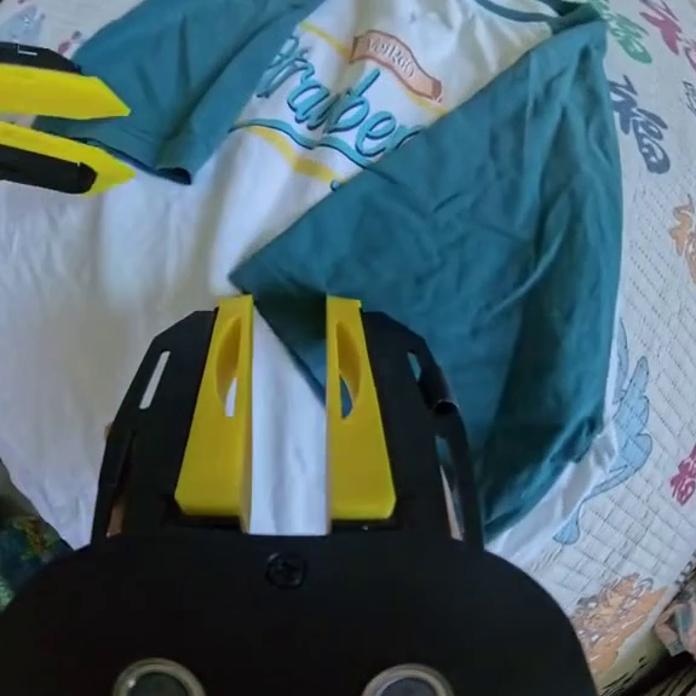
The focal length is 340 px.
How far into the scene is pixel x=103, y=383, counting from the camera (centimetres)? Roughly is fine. 18 cm
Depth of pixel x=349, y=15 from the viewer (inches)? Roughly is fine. 7 in
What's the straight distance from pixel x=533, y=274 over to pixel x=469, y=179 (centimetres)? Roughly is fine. 7 cm
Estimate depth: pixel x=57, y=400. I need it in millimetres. 175 mm
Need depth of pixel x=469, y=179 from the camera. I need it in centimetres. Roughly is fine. 18 cm
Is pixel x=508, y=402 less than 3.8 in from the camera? no
